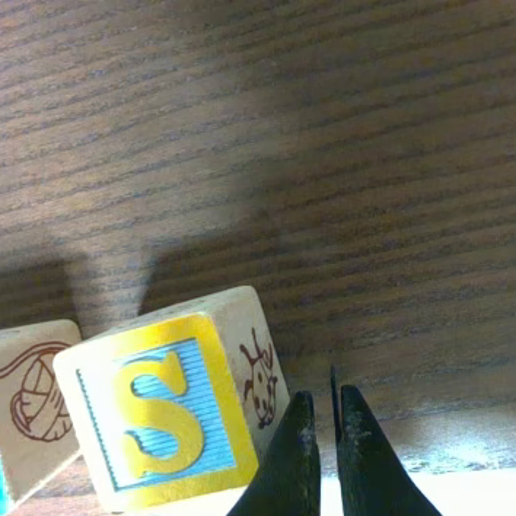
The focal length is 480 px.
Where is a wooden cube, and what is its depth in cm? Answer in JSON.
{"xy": [172, 381], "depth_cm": 7.6}
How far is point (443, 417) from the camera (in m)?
0.102
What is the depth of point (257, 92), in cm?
10.1
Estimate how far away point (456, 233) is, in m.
0.099
